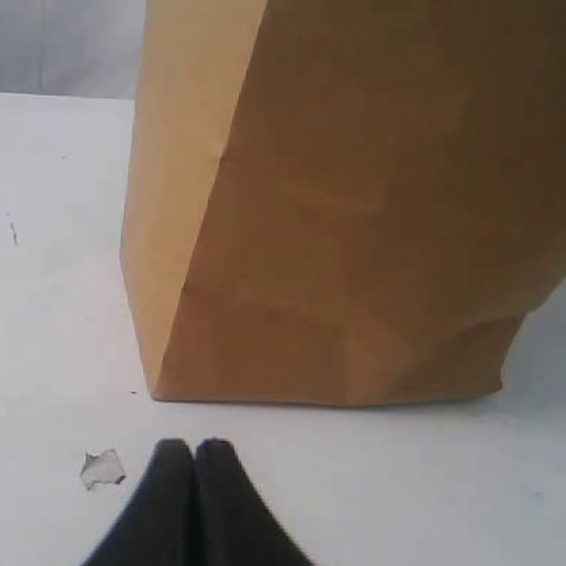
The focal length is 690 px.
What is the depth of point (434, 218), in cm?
28.3
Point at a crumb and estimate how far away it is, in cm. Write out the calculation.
Pixel: (103, 468)
Endpoints: (80, 473), (121, 464)
Apparent size = √((121 − 80)² + (473 − 464)²) = 42 px
Physical size ≈ 1.9 cm
Distance = focal length × physical size ÷ apparent size = 690 × 1.9 ÷ 42 = 31.2 cm
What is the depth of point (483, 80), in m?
0.237
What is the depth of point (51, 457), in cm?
31.1
